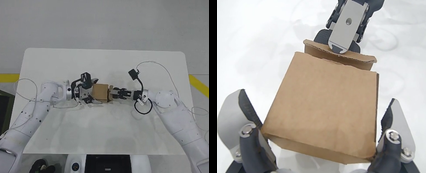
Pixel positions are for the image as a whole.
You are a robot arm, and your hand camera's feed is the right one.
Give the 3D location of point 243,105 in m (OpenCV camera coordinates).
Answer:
(-0.056, 0.014, 0.094)

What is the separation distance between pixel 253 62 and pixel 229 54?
0.046 meters

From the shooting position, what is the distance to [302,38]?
259 millimetres

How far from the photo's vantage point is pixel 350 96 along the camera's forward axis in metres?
0.109

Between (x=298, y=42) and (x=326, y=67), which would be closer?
(x=326, y=67)

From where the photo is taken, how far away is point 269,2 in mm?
313

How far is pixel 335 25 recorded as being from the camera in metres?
0.128

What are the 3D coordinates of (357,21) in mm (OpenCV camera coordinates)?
(34, -61, 126)

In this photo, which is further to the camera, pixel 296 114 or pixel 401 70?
pixel 401 70

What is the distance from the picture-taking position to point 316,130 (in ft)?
0.293

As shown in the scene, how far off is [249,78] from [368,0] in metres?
0.187

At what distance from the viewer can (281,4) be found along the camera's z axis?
1.025 ft

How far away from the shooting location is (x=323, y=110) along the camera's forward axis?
0.323 ft

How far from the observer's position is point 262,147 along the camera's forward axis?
0.078 m

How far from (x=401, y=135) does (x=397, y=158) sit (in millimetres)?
20

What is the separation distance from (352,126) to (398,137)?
0.099ft

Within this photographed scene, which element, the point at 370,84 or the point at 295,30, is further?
the point at 295,30

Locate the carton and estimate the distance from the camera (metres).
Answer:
[326, 111], 0.098 metres
